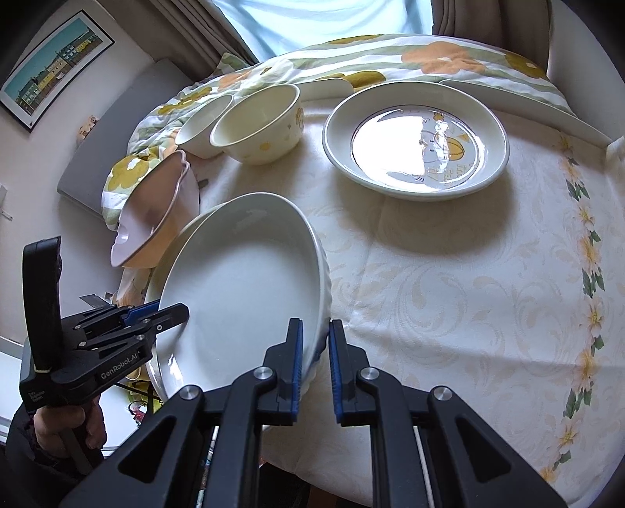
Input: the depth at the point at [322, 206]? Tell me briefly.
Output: About 199 mm.
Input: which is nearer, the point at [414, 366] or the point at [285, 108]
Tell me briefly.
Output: That's the point at [414, 366].
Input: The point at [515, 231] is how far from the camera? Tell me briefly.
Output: About 133 mm.
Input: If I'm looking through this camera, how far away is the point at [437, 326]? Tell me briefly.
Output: Close to 136 mm.
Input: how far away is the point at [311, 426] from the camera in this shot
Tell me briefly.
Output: Roughly 138 mm.
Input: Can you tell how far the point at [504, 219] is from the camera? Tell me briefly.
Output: The depth is 140 mm.
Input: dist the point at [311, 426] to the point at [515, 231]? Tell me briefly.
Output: Just about 207 mm.
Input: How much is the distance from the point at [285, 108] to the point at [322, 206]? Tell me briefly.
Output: 140 mm
